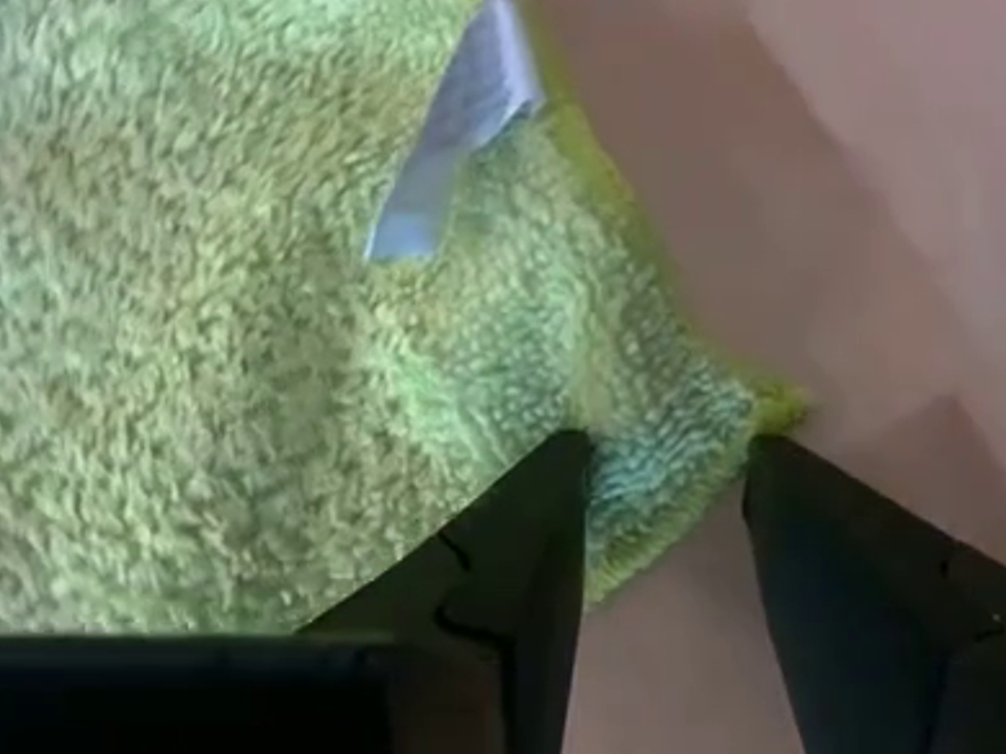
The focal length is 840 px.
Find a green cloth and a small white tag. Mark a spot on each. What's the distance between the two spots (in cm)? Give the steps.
Green cloth: at (140, 417), depth ≈ 11.2 cm
Small white tag: at (488, 91), depth ≈ 11.6 cm
Gap across the image ≈ 6.5 cm
Depth gap = 11.6 - 11.2 = 0.4 cm
Total distance = √(gap across the image² + depth gap²) = √(6.5² + 0.4²) = 6.5 cm
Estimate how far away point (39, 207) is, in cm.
12.1
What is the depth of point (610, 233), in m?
0.109
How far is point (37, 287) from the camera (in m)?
0.118
